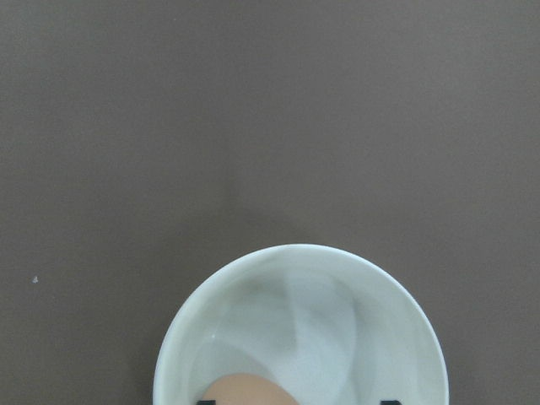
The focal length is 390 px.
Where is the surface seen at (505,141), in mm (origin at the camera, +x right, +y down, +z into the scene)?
(134, -36, 223)

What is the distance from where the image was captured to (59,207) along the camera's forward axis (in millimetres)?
210

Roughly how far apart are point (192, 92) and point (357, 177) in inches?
4.08

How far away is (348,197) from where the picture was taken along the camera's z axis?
215 millimetres

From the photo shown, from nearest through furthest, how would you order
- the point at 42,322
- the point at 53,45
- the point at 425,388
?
the point at 425,388
the point at 42,322
the point at 53,45

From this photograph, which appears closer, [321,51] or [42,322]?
[42,322]

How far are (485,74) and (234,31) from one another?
14.8 centimetres

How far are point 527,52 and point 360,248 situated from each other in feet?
0.51

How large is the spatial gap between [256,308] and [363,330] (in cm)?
5.4

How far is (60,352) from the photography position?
7.80 inches

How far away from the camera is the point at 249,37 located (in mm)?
226

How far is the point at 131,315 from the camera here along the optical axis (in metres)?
0.20

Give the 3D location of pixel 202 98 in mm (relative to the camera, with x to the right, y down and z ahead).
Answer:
(-38, -60, 221)

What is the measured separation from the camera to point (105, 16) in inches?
8.88

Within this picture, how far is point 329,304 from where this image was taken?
19.9cm

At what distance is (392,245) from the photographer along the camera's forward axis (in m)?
0.21

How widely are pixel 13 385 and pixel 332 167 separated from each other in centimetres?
19.8

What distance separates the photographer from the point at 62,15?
0.23 m

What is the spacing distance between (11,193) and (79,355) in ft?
0.31

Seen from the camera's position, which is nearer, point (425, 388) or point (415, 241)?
point (425, 388)

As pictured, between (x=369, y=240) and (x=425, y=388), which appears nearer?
(x=425, y=388)

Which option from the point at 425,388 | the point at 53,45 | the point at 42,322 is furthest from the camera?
the point at 53,45

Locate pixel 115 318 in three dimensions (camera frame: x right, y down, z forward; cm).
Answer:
(-8.0, 5.8, 20.2)
